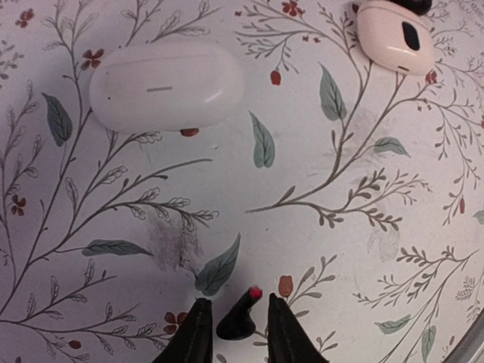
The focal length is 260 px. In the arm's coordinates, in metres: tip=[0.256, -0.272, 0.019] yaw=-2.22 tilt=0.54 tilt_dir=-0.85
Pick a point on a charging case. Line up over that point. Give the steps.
Charging case: at (395, 39)
Where the gripper would land: (236, 294)
Offset right in the image ≈ 0.083 m
Offset up in the image ≈ 0.126 m
Image right, in the arm's axes = (cos(yaw), sin(yaw)) = (cos(-2.22), sin(-2.22)) = (-0.605, -0.797)
Image up, in the arm's axes = (-sin(yaw), cos(yaw)) = (0.797, -0.605)
Move = offset right · image right + offset up · image up = 0.083 · (-0.605, -0.797) + 0.126 · (0.797, -0.605) = (0.050, -0.142) m
Goal = tip + move = (0.256, -0.272) + (0.050, -0.142) = (0.306, -0.414) m
Length of the move = √(0.050² + (-0.142)²) = 0.151 m
Lined up before moving (within 0.02 m)? 0.151 ≥ 0.02, so no
